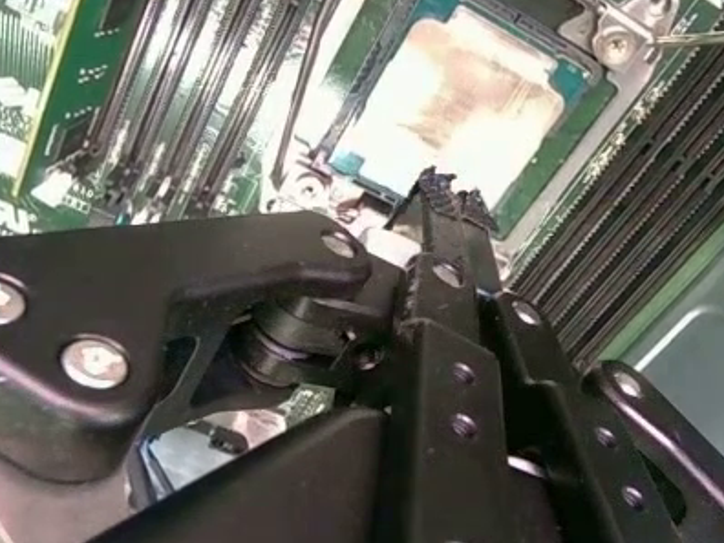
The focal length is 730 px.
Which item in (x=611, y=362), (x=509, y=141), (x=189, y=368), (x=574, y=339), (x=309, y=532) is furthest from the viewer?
(x=574, y=339)

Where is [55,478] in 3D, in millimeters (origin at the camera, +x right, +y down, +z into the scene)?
(-28, 19, 68)

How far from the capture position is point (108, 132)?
0.614 feet

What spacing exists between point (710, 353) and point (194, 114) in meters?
0.153

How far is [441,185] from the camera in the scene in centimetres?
16.3

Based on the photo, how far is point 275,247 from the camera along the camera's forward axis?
0.105m

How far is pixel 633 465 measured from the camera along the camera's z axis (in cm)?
9.1

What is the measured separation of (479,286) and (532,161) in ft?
0.226

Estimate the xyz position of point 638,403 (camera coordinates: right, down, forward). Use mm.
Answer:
(43, 21, 112)

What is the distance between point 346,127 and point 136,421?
4.94 inches

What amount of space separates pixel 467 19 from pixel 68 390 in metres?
0.131

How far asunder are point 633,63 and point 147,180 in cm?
12.7

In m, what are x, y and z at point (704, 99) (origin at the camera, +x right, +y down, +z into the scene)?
(0.086, -0.043, 0.178)

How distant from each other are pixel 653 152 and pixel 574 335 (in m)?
0.063

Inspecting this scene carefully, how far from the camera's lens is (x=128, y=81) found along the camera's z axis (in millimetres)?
179

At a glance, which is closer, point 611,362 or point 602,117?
point 611,362

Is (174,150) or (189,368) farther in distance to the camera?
(174,150)

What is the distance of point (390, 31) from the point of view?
17.0 cm

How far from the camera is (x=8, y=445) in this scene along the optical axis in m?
0.067

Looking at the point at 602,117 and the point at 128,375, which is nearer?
the point at 128,375

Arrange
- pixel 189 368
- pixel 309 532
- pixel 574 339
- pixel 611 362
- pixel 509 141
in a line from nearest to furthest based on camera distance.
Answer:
pixel 309 532
pixel 189 368
pixel 611 362
pixel 509 141
pixel 574 339

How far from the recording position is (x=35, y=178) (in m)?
0.167

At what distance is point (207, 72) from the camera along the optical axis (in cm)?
17.9
